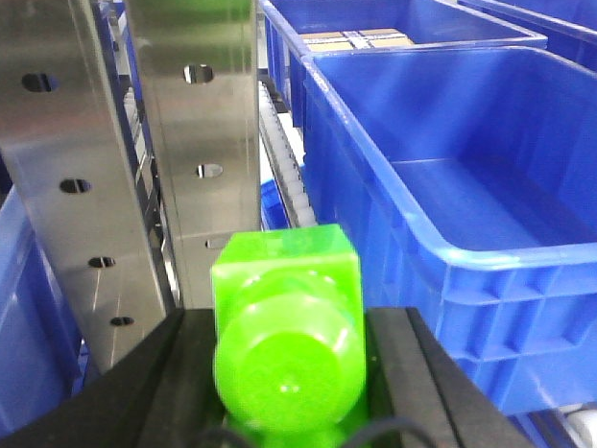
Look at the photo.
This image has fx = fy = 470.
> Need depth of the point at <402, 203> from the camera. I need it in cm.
The depth is 29.2 cm.
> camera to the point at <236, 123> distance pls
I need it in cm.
About 20.9 cm.
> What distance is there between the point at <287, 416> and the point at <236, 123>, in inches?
I get 5.8 in.
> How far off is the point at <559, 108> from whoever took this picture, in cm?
57.6 cm, roughly.
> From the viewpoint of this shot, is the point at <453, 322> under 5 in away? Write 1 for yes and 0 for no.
0
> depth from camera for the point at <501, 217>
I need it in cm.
The point at <501, 217> sits about 58.2 cm away.
